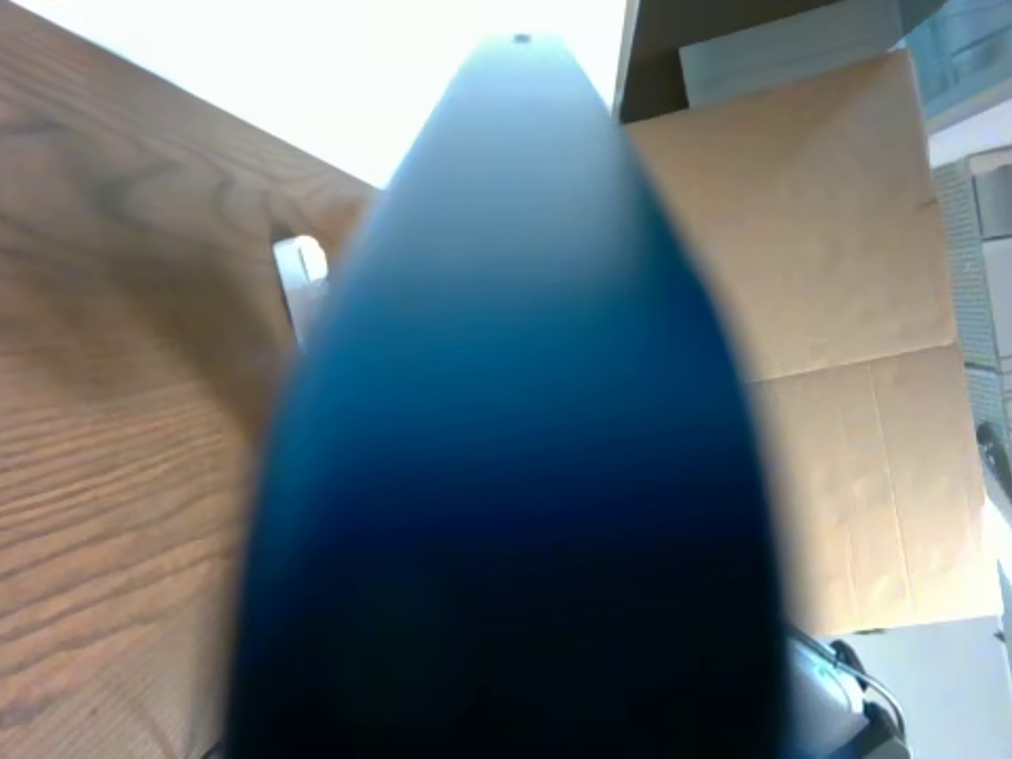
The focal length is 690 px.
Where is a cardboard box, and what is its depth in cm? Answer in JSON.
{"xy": [789, 169], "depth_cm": 94.4}
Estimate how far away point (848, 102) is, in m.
0.917
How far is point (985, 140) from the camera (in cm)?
268.6
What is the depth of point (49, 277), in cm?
35.6
